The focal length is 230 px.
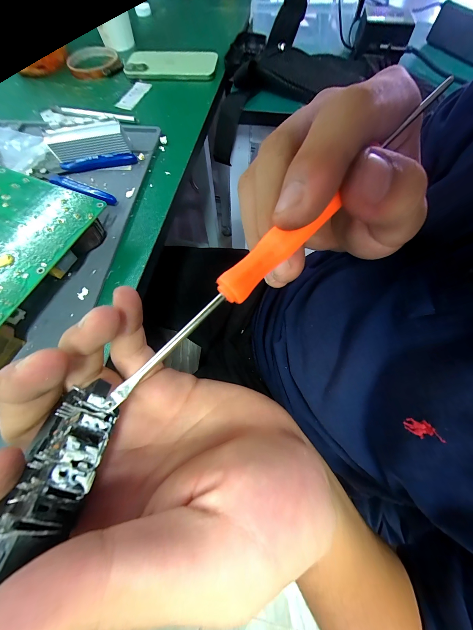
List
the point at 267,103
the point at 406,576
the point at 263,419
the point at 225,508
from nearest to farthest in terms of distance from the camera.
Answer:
the point at 225,508, the point at 263,419, the point at 406,576, the point at 267,103

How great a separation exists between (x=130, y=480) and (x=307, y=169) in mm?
114

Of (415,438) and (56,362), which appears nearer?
(56,362)

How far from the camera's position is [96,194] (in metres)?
0.258

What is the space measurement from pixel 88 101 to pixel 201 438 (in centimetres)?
52.7

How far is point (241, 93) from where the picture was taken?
36.5 centimetres

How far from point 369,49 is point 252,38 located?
7.86 inches

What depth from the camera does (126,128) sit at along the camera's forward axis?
31.9 centimetres

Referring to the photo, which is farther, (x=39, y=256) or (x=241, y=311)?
(x=241, y=311)

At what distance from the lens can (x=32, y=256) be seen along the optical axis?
0.198 meters

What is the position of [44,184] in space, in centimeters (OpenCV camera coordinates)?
(-19.4, -13.2, 23.6)

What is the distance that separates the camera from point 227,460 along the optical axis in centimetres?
7.9

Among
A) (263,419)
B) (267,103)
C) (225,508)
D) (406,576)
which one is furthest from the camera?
(267,103)

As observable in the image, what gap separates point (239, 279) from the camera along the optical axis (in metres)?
0.074

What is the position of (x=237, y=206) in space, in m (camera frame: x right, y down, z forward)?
(0.002, -0.257, 0.554)

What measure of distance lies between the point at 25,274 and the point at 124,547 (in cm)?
21.7

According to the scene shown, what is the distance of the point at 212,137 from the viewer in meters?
0.378

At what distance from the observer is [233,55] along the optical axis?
1.253 ft

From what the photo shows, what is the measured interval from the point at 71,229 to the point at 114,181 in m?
0.110

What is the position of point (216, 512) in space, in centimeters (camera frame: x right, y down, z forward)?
(-0.6, 5.5, 6.5)

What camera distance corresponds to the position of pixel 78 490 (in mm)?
67

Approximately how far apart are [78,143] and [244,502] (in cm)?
37.8

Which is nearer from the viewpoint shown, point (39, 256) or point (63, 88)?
point (39, 256)
